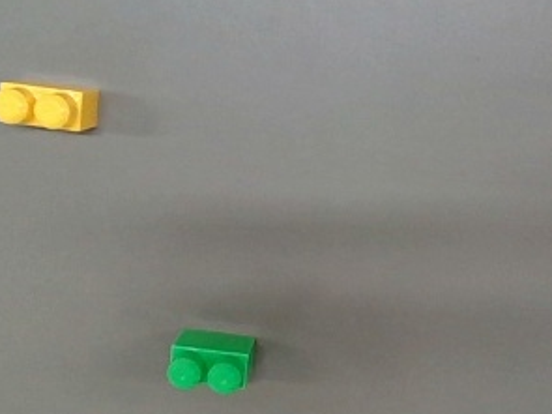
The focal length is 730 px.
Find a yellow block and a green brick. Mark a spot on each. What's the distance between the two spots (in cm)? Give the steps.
Yellow block: pixel (64, 109), depth ≈ 54.3 cm
Green brick: pixel (217, 358), depth ≈ 58.8 cm
Offset in the image plane ≈ 22.5 cm
Depth offset = 58.8 - 54.3 = 4.5 cm
Total distance = sqrt(offset in the image plane^2 + depth offset^2) = sqrt(22.5^2 + 4.5^2) = 22.9 cm
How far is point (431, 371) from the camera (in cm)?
63.5
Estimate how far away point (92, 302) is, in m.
0.617
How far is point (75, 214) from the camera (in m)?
0.605
